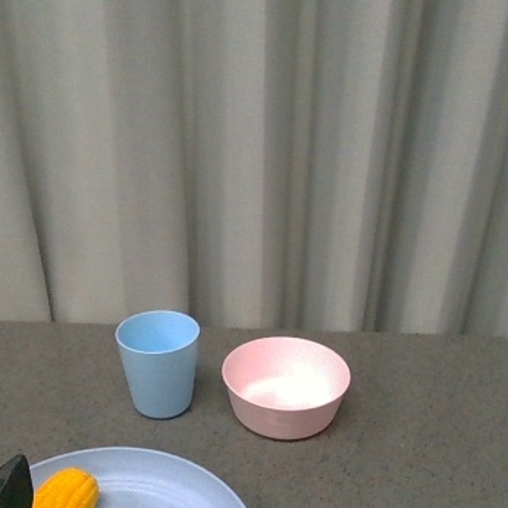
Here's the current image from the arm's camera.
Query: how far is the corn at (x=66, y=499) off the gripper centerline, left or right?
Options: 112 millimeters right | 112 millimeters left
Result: 112 millimeters left
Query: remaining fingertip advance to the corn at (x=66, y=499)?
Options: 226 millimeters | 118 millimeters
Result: 226 millimeters
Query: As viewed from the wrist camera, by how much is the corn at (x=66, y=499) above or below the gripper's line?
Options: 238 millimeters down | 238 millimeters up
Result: 238 millimeters down
